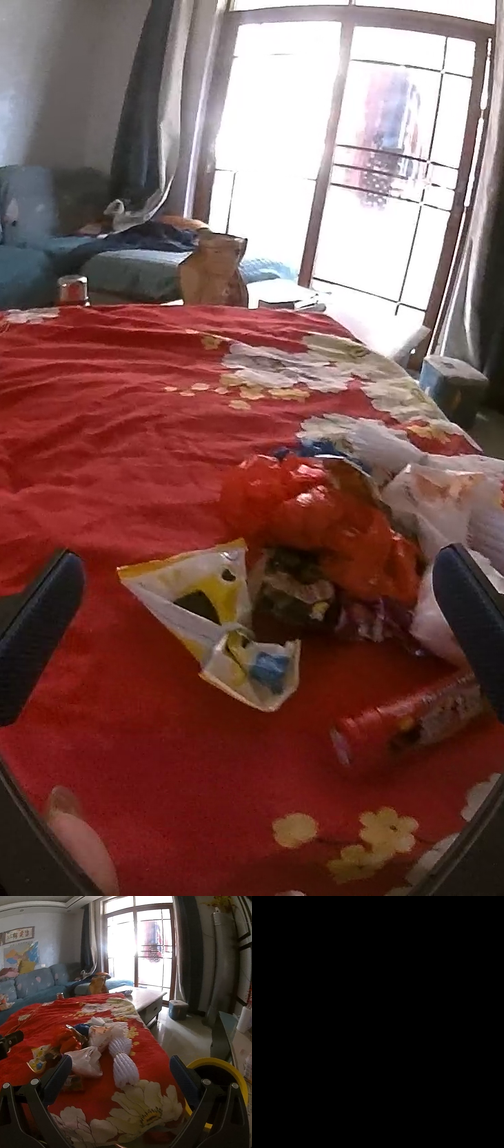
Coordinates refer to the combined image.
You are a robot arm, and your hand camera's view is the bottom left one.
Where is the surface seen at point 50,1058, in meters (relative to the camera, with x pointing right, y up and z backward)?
(-0.179, -0.087, -0.231)

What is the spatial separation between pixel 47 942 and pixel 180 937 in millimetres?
3101

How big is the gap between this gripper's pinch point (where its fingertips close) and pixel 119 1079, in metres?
0.082

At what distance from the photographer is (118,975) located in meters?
2.755

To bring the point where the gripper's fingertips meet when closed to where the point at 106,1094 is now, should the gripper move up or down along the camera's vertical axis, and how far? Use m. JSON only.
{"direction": "down", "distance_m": 0.090}

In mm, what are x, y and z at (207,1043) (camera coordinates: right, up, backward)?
(1012, -255, -1205)

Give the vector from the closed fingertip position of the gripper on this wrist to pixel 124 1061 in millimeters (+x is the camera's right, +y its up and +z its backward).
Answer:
(2, -33, -76)

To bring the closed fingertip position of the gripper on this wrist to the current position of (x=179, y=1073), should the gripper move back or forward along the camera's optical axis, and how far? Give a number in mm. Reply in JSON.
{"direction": "back", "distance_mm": 42}

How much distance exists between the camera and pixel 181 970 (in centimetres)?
162.5

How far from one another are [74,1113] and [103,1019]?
0.350m

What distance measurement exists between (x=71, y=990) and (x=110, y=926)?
6.129 feet

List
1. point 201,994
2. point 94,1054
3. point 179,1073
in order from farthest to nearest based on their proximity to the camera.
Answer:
1. point 201,994
2. point 94,1054
3. point 179,1073

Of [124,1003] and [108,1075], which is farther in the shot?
[124,1003]

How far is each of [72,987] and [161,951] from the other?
191.8cm

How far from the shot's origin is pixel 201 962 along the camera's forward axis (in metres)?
1.472

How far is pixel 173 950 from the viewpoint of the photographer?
1.836 meters

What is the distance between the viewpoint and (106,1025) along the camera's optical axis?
359mm

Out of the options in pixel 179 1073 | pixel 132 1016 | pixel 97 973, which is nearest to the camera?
pixel 179 1073

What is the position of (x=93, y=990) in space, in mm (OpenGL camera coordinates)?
(-328, 311, -1135)

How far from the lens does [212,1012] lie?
57.04 inches

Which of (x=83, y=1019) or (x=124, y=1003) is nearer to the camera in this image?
(x=83, y=1019)

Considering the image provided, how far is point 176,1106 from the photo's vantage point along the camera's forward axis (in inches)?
6.64

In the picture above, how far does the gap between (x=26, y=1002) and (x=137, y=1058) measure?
2.084 m

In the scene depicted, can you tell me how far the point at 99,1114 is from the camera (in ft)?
0.472

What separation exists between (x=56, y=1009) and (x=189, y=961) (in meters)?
1.901

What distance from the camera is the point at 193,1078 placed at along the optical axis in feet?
0.228

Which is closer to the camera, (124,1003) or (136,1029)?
(136,1029)
